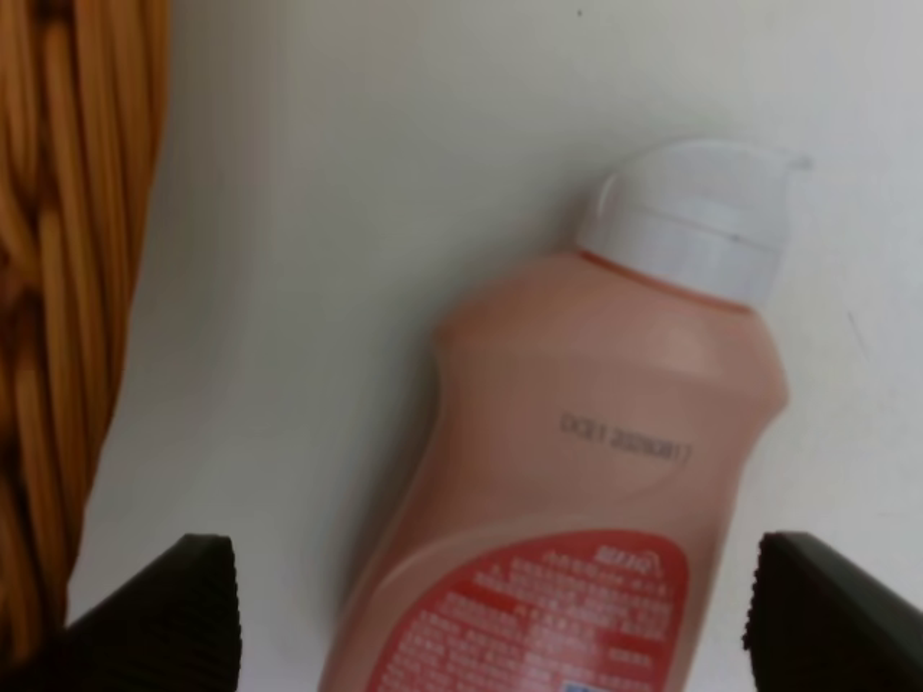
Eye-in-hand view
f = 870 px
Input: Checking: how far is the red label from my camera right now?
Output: The depth is 11.6 cm.
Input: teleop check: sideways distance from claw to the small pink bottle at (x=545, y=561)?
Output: 0.6 cm to the right to line up with the small pink bottle.
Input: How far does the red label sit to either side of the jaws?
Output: From here, 1.0 cm to the right.
